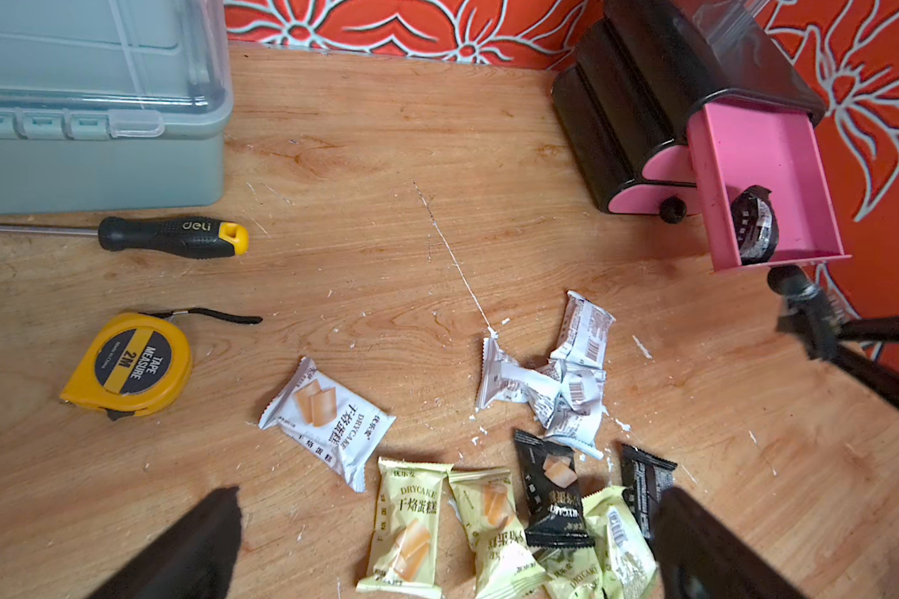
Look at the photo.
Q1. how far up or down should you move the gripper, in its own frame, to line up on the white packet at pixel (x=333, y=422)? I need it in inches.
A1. down 5.3 inches

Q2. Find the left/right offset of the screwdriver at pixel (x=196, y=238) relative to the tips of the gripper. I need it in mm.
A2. left 186 millimeters

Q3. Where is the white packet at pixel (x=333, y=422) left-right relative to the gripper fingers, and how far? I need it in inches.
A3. left 3.0 inches

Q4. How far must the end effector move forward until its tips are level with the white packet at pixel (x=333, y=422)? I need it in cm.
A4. about 15.5 centimeters

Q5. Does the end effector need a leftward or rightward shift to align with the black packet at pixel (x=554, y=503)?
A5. right

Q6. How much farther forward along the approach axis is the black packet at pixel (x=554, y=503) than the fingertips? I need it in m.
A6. about 0.139 meters

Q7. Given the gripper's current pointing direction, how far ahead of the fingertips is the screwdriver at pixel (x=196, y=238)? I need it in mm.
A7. about 232 millimeters

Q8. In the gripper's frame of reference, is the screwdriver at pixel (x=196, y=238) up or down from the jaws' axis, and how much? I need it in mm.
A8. down 36 millimeters

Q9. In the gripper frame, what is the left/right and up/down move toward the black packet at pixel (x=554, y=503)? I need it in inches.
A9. right 3.3 inches / down 7.6 inches

